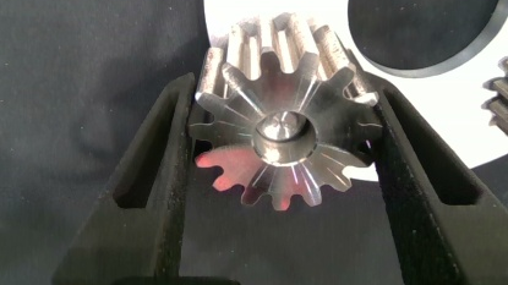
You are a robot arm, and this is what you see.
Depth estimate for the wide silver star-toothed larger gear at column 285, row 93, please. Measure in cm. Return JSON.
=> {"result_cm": 9.6}
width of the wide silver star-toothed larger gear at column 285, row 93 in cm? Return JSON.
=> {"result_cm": 4.7}
